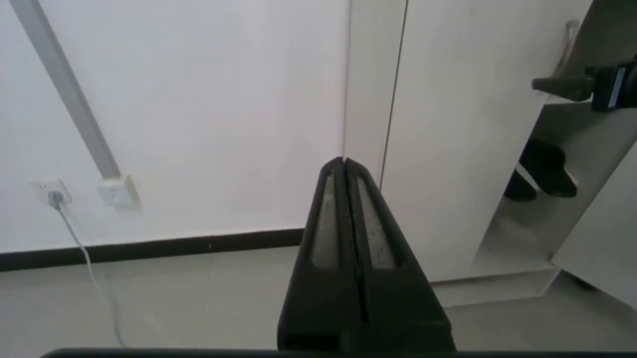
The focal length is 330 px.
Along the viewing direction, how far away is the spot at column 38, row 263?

71.6 centimetres

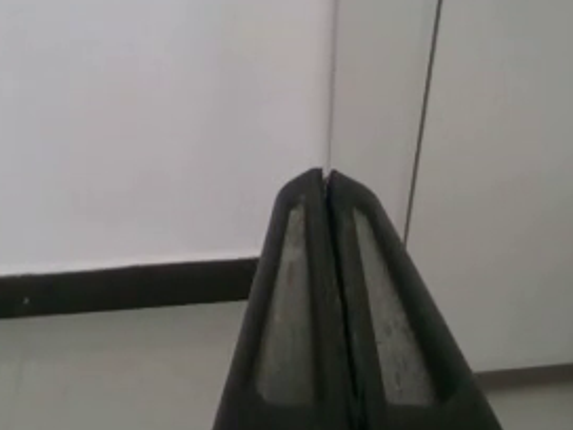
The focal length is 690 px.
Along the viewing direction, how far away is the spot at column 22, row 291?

68.0 centimetres

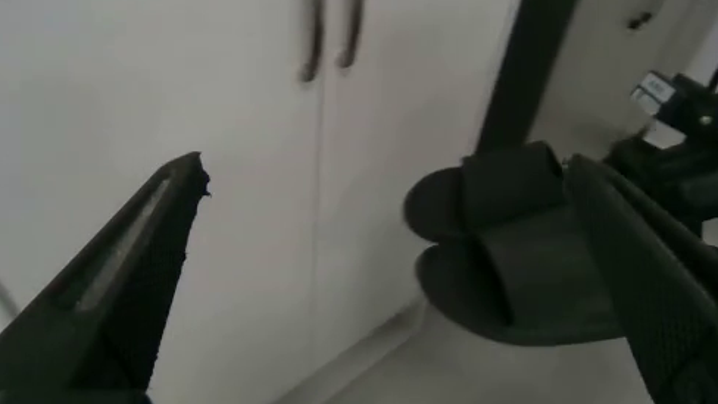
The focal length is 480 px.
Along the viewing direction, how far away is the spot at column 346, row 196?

33.7 centimetres

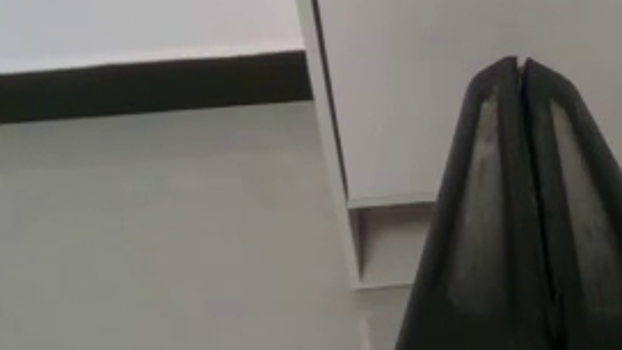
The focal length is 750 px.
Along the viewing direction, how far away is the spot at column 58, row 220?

66.0 centimetres

